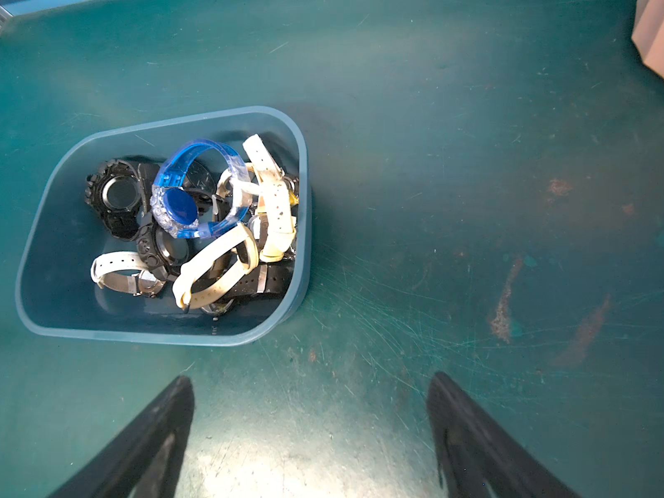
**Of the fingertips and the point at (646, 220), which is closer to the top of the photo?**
The point at (646, 220) is nearer the top of the photo than the fingertips.

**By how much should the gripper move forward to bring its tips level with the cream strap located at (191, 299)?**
0.11 metres or so.

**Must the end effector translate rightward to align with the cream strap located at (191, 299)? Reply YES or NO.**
NO

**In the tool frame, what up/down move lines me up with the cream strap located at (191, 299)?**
It's 0.05 metres down.

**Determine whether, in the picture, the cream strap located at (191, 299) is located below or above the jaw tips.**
The cream strap located at (191, 299) appears above the jaw tips in the picture.

